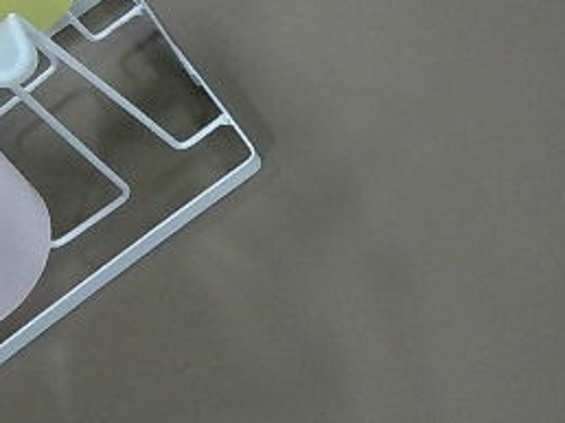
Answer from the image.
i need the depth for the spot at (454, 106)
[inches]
Around 18.6 in.
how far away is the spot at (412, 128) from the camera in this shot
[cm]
Around 47.2 cm.
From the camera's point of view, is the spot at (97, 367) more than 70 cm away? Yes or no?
No.
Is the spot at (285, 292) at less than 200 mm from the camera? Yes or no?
No.
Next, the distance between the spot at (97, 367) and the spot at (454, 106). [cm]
Around 19.9 cm.
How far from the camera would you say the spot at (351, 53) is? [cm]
Around 49.0 cm.
